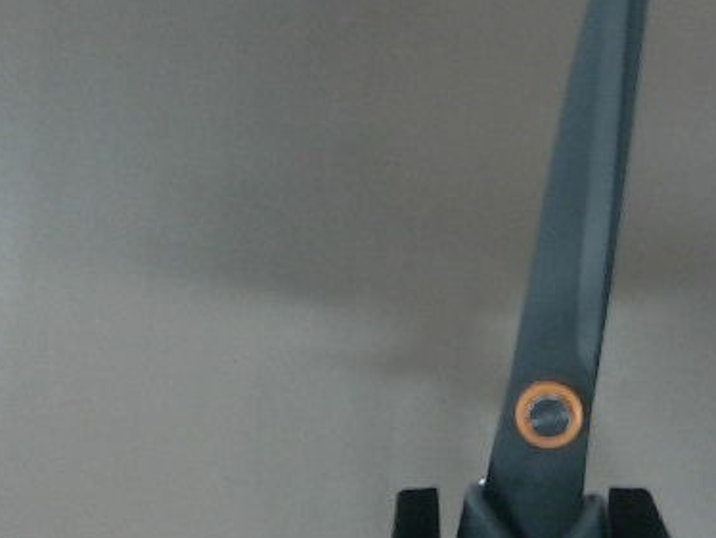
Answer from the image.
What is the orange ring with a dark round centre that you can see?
It is the pivot that joins the two blades of the scissors.
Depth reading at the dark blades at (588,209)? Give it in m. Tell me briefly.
Estimated at 0.148 m.
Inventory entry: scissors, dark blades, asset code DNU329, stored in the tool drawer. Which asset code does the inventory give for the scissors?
The inventory gives the asset code DNU329 for the scissors.
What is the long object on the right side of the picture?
It is a pair of scissors with the blades closed.
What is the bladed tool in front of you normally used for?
Cutting paper, fabric and similar materials
